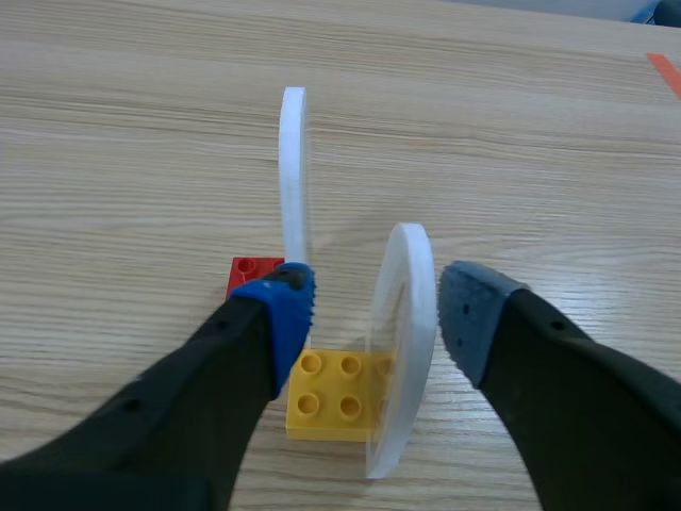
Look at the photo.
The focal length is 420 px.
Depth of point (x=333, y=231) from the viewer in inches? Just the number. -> 9.1
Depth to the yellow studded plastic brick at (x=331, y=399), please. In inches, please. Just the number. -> 6.0
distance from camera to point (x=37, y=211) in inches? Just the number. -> 8.6
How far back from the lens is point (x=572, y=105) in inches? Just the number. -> 12.9
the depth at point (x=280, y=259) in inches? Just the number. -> 7.4
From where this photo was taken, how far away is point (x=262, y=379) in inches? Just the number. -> 4.4
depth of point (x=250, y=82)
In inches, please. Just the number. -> 11.8
